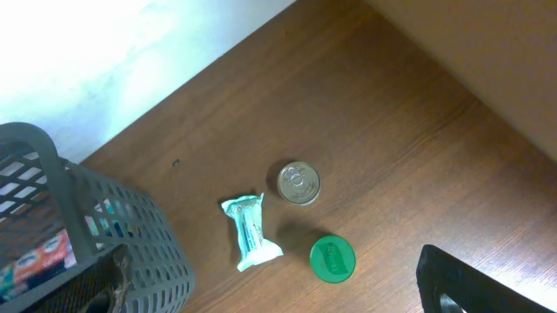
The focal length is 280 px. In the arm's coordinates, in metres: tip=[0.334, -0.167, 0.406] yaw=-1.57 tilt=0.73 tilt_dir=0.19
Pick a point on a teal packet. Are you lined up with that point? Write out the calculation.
Teal packet: at (259, 250)
Going straight down, the gripper lands at: (315, 243)
Gap right in the picture ≈ -0.091 m
Gap up in the picture ≈ -0.013 m
Picture right, in the arm's axes = (cos(yaw), sin(yaw)) = (cos(-1.57), sin(-1.57)) = (0.001, -1.000)
Picture up, in the arm's axes = (-sin(yaw), cos(yaw)) = (1.000, 0.001)
Move = gap right × picture right + gap up × picture up = -0.091 × (0.001, -1.000) + (-0.013) × (1.000, 0.001) = (-0.013, 0.091) m
Target = tip + move = (0.334, -0.167) + (-0.013, 0.091) = (0.321, -0.076) m
Length of the move = √((-0.013)² + 0.091²) = 0.092 m
Lined up (within 0.02 m)? 0.092 ≥ 0.02, so no
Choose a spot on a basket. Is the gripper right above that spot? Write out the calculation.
Basket: at (58, 196)
Going straight down, the gripper lands at: (315, 243)
Gap right in the picture ≈ -0.248 m
Gap up in the picture ≈ 0.045 m
Picture right, in the arm's axes = (cos(yaw), sin(yaw)) = (cos(-1.57), sin(-1.57)) = (0.001, -1.000)
Picture up, in the arm's axes = (-sin(yaw), cos(yaw)) = (1.000, 0.001)
Move = gap right × picture right + gap up × picture up = -0.248 × (0.001, -1.000) + 0.045 × (1.000, 0.001) = (0.045, 0.248) m
Target = tip + move = (0.334, -0.167) + (0.045, 0.248) = (0.379, 0.081) m
Length of the move = √(0.045² + 0.248²) = 0.252 m
Lined up (within 0.02 m)? 0.252 ≥ 0.02, so no
